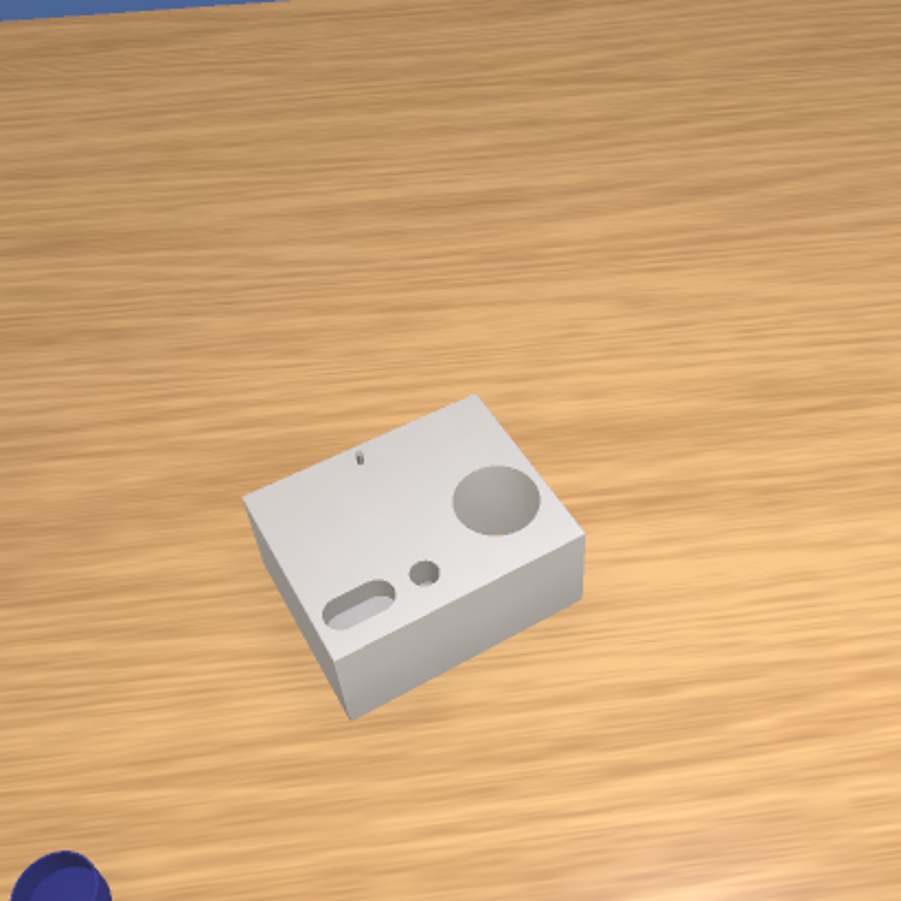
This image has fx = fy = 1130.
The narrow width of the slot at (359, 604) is 2 centimeters.
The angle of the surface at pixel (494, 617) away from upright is 0°.
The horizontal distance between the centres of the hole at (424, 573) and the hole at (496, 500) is 7 centimeters.
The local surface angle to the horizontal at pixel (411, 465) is 0°.
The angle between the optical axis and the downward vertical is 40°.
